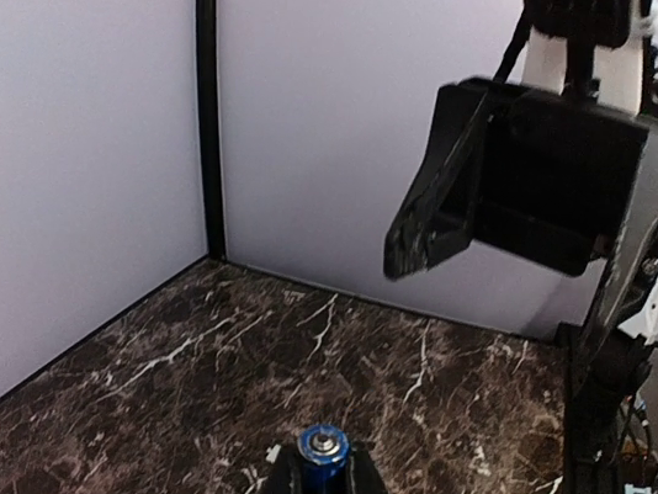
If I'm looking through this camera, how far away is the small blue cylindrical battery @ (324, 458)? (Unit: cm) approx. 8.0 cm
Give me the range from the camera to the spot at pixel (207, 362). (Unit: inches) approx. 22.8 in
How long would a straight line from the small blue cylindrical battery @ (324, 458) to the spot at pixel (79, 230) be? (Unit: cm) approx. 64.4 cm
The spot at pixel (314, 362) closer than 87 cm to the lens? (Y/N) Y
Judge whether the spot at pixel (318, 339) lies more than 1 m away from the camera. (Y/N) N
